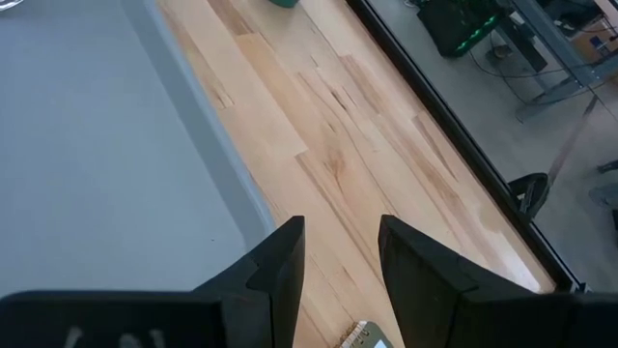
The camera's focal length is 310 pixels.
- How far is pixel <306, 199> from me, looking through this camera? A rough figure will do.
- It's 12 inches away.
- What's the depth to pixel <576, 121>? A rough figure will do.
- 133 inches from the camera.
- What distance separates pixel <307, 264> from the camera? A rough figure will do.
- I'd say 11 inches.
